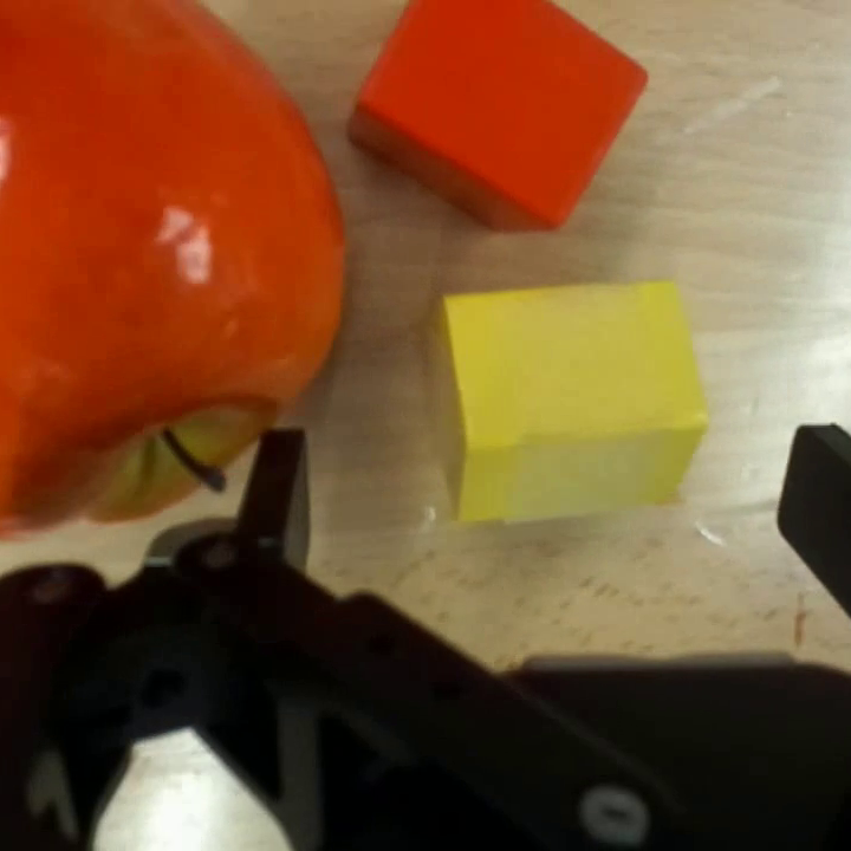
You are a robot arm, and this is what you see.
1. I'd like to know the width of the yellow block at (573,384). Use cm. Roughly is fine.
roughly 4 centimetres
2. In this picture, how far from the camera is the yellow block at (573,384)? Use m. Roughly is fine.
0.14 metres, roughly.
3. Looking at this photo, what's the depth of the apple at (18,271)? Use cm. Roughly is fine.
The depth is 9 centimetres.
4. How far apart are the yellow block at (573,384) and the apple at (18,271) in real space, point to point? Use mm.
It's about 82 millimetres.
